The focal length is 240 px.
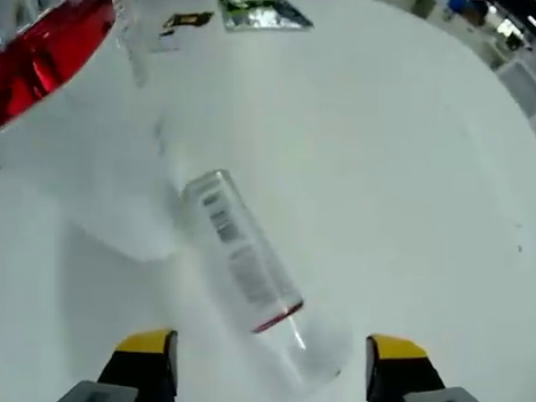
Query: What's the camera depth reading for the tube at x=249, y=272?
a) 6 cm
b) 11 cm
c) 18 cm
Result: b) 11 cm
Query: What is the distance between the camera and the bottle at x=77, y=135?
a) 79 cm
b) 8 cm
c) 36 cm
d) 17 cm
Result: d) 17 cm
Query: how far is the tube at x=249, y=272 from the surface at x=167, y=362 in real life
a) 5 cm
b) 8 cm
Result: a) 5 cm
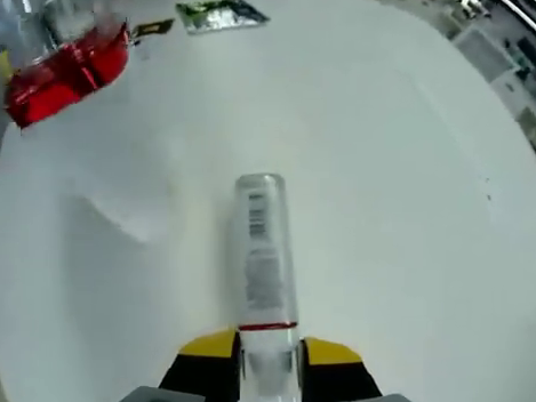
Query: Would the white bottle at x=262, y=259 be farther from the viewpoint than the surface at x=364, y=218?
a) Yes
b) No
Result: b) No
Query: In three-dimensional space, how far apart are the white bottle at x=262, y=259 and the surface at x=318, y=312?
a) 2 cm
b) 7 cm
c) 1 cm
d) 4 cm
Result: b) 7 cm
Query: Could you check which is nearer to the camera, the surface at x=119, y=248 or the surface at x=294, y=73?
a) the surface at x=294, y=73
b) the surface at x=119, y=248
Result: b) the surface at x=119, y=248
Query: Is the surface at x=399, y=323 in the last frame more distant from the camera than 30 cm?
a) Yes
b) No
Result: b) No
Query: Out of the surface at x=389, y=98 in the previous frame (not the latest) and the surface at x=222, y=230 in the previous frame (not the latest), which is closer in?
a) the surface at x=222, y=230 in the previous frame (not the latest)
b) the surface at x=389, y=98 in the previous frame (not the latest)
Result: a) the surface at x=222, y=230 in the previous frame (not the latest)
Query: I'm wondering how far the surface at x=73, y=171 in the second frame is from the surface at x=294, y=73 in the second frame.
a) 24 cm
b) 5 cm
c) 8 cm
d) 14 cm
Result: a) 24 cm
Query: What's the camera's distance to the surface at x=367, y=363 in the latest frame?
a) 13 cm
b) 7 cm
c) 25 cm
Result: a) 13 cm
